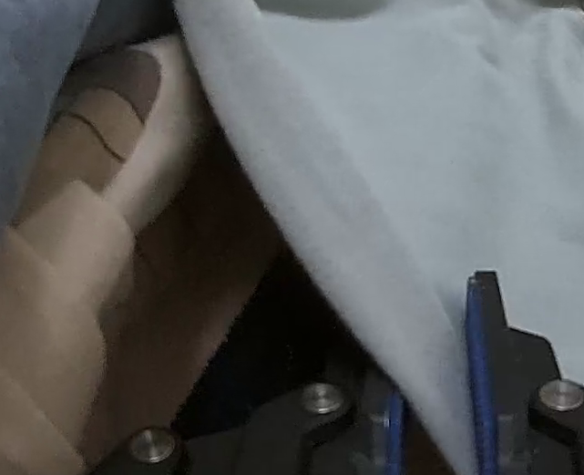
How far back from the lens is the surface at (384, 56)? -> I'd say 20.6cm.
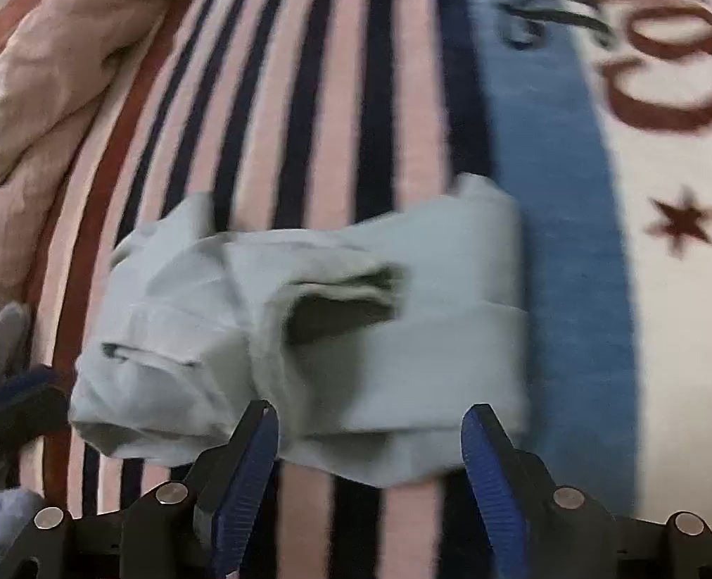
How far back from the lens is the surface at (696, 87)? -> I'd say 17.7cm.
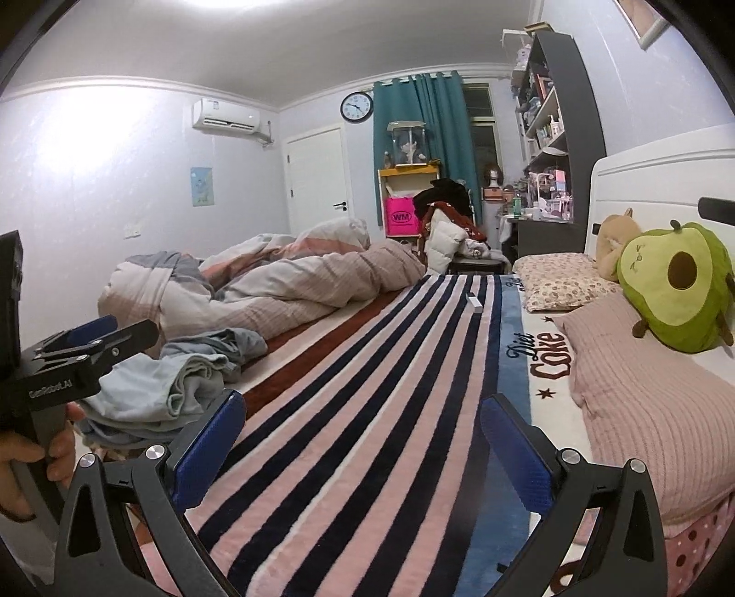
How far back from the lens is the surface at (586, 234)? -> I'd say 109.8cm.
